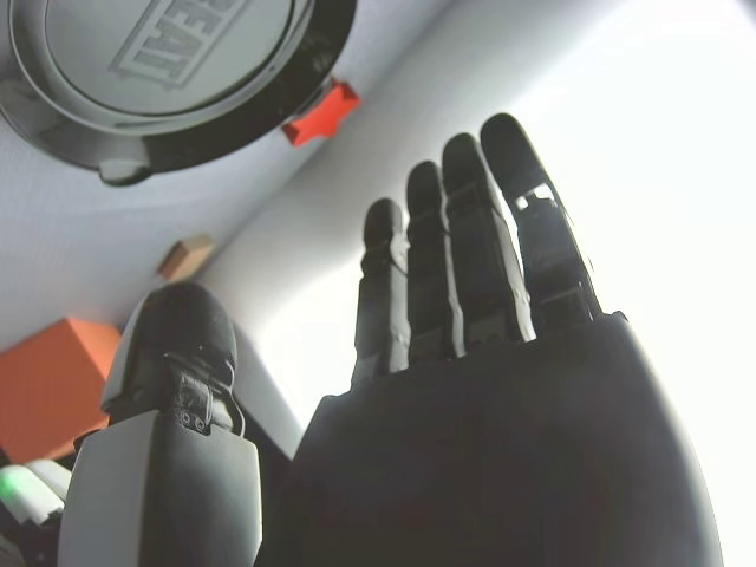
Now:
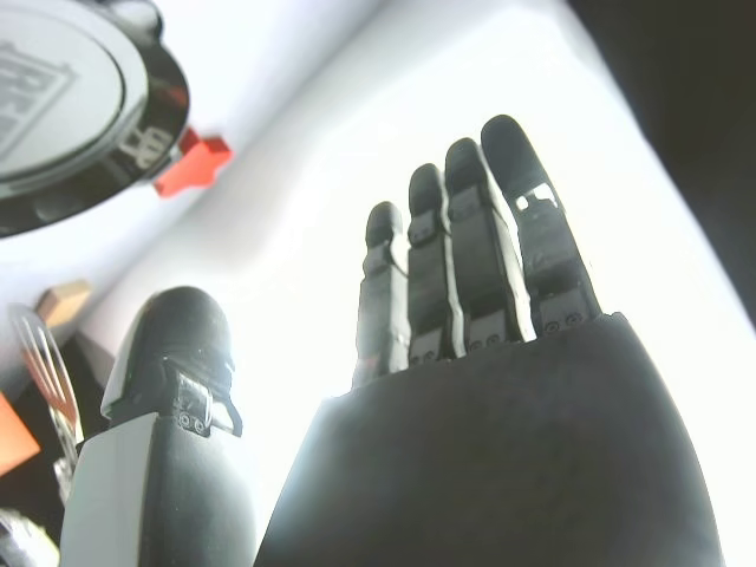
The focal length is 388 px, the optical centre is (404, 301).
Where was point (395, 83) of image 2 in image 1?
[527, 19]
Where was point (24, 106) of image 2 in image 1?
[210, 26]
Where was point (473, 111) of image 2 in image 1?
[611, 46]
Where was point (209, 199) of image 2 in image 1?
[327, 152]
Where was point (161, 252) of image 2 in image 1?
[275, 209]
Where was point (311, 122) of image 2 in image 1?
[434, 66]
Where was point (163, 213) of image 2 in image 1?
[288, 163]
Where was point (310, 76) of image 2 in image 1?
[439, 16]
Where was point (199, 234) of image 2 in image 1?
[312, 190]
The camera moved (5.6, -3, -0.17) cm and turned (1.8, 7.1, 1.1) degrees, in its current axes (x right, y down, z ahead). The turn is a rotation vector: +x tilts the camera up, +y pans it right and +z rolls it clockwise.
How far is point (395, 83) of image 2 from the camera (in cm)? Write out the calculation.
In image 1: (527, 19)
Lens distortion: small
Without the rotation = (527, 19) rotated by (-1.8, -7.1, -1.1) degrees = (469, 43)
Parallax in x = 469 - 395 = 74 px
Pixels from centre = 469 - 404 = 65 px
Depth = (focal length × move right - pixels from centre × move ahead) / parallax = (388 × 5.6 - 65 × (-0.17)) / 74 = (2172.8 - (-11.05)) / 74 = 2183.85 / 74 = 29.5 cm
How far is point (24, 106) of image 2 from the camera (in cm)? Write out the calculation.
In image 1: (210, 26)
Lens distortion: too large to triangulate
Estimated depth ≈ 16.2 cm
